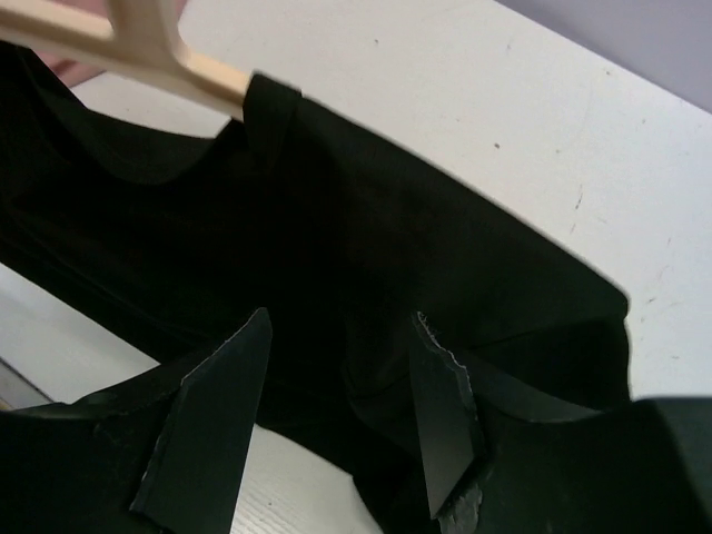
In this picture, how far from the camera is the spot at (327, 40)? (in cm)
55 centimetres.

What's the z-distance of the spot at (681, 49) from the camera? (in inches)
21 inches.

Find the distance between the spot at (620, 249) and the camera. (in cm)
47 centimetres.

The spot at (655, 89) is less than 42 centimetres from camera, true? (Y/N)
N.

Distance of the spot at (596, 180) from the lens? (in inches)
20 inches.

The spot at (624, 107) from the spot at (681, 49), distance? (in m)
0.09 metres.

